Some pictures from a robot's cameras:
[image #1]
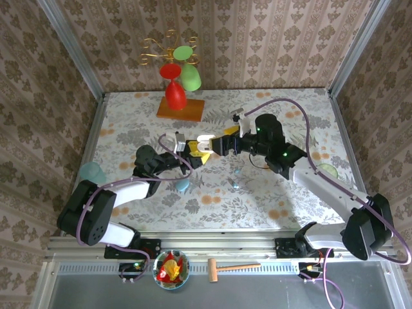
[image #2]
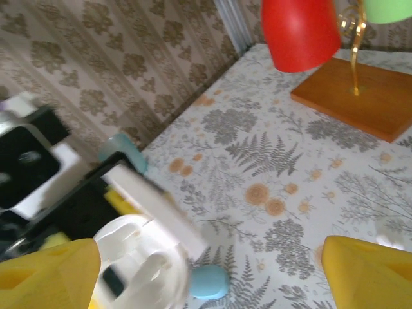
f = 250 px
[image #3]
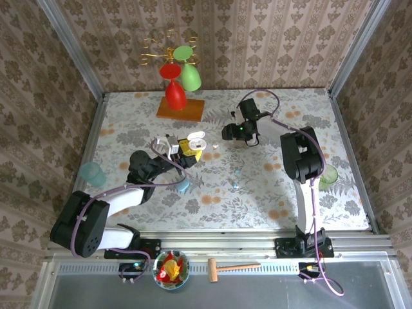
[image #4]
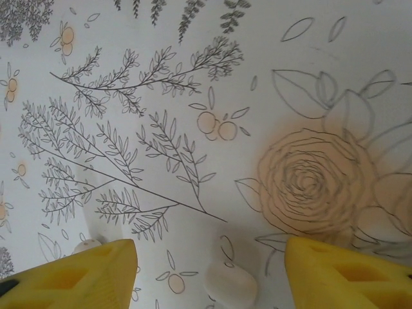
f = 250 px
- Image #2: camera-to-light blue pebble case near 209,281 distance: 34 centimetres
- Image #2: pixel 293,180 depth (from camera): 40 centimetres
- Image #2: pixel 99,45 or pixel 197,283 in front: Pixel 197,283
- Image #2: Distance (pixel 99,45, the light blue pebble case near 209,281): 57 centimetres
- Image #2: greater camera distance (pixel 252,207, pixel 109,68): Pixel 109,68
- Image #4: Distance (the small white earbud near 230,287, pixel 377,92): 9 centimetres
